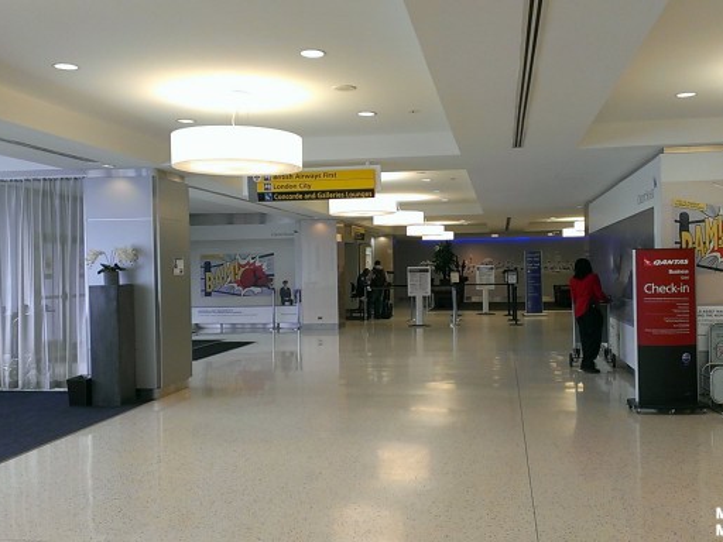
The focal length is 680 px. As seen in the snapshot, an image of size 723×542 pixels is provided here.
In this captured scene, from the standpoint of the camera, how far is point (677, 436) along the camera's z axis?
6.64 metres

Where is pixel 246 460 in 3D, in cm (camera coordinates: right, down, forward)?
(-104, 172, 626)

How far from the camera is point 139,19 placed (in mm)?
4972

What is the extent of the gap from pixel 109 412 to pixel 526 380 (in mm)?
5786

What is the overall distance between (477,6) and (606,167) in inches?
272

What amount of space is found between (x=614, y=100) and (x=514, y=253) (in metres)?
27.0

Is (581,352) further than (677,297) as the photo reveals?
Yes

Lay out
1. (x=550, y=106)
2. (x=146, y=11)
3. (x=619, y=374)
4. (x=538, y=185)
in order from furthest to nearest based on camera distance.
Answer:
1. (x=538, y=185)
2. (x=619, y=374)
3. (x=550, y=106)
4. (x=146, y=11)

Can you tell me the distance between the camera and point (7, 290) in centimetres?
1072

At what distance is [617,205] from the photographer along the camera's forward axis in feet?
38.3

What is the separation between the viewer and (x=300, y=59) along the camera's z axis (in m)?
5.97

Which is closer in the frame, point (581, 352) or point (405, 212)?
point (581, 352)

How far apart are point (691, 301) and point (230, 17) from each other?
5910 mm

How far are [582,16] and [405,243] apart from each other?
31211mm

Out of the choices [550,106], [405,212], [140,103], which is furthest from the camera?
[405,212]

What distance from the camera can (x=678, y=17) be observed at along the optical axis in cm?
484

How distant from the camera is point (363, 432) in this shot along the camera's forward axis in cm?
712

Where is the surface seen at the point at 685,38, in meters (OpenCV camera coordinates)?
(2.57, -1.84, 5.29)

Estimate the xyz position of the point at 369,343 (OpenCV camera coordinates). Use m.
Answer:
(0.18, 1.66, 15.56)

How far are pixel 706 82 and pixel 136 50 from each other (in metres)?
5.31

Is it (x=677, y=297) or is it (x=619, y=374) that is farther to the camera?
(x=619, y=374)

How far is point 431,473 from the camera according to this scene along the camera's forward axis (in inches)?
222

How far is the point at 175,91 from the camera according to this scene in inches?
276
